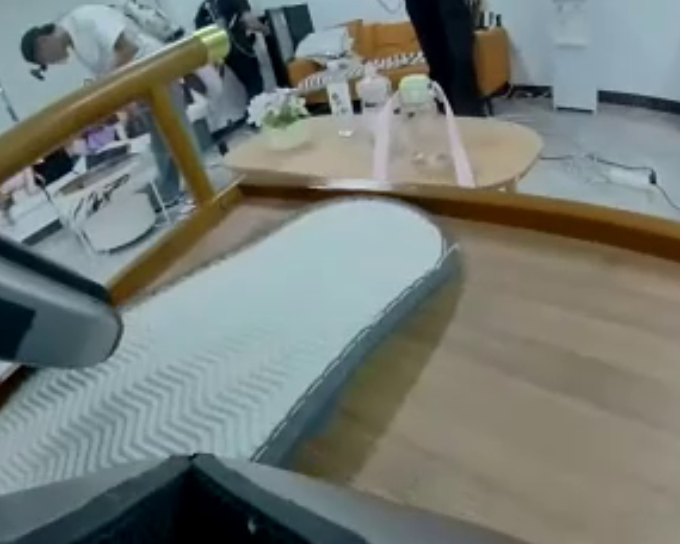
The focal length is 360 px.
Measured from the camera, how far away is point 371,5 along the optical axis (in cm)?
296.4

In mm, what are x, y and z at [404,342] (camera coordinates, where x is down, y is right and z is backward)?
(31, 29, -168)

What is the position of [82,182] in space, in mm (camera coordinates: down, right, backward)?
(-666, -1727, -2031)

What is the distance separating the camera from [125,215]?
6.047 ft

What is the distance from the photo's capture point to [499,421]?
136 millimetres

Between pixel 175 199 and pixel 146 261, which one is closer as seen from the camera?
pixel 146 261

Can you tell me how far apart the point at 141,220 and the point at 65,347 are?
2.00 metres

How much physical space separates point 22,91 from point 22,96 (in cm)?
4.3

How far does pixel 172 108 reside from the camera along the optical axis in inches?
9.65

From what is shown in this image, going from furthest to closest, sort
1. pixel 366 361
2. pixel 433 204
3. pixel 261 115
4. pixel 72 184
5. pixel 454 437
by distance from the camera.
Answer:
pixel 72 184
pixel 261 115
pixel 433 204
pixel 366 361
pixel 454 437

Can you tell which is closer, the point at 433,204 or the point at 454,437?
the point at 454,437

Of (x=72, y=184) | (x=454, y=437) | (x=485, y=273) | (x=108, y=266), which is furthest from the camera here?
(x=72, y=184)

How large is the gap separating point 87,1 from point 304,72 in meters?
2.11

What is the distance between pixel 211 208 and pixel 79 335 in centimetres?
19.0

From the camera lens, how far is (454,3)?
1465 millimetres

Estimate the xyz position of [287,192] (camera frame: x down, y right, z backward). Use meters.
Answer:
(-0.062, -0.039, -0.282)

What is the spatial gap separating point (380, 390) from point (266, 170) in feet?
3.17

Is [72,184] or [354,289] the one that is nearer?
[354,289]

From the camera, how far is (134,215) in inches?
71.85

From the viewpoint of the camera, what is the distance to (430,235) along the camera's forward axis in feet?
0.64

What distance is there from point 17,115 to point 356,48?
10.066 feet

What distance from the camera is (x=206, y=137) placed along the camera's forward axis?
3.20m

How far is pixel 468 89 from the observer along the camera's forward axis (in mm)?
1682
